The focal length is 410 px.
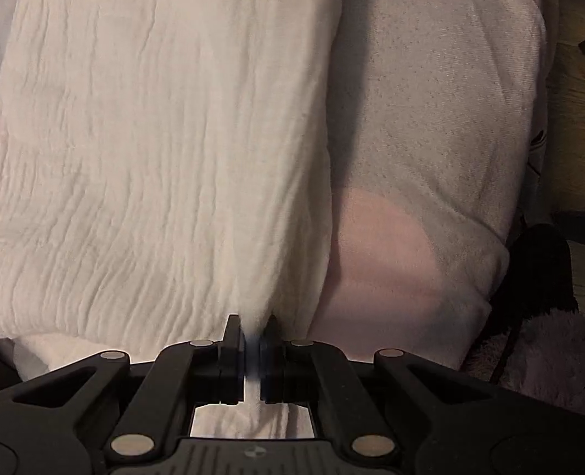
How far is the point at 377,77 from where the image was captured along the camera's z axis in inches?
4.51

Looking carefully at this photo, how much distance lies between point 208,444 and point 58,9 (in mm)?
194

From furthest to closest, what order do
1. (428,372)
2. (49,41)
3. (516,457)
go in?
(49,41) > (428,372) > (516,457)

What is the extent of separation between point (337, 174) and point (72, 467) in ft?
0.342

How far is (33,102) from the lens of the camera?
16.4 cm

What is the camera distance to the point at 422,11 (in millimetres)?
106

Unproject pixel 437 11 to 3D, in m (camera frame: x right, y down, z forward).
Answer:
(0.045, -0.067, 0.105)

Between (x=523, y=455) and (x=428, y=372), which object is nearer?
(x=523, y=455)

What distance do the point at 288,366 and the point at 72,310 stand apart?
0.112 m

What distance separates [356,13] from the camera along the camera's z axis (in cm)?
11.1

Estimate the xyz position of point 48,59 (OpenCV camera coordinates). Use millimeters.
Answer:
(-114, -85, 157)

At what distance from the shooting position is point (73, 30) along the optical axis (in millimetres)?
148

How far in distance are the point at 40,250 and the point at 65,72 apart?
8.5 centimetres

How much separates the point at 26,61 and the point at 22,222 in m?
0.083

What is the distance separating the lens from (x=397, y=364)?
9.2 cm

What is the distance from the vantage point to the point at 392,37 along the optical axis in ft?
0.361

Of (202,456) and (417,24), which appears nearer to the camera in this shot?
(202,456)

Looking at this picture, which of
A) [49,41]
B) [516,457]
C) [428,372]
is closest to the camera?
[516,457]

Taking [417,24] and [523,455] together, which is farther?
[417,24]

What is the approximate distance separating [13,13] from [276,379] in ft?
0.746

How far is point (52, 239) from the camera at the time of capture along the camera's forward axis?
0.166 m

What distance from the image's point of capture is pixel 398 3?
0.107 m

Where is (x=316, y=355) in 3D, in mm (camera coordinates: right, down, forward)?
(6, 29, 100)
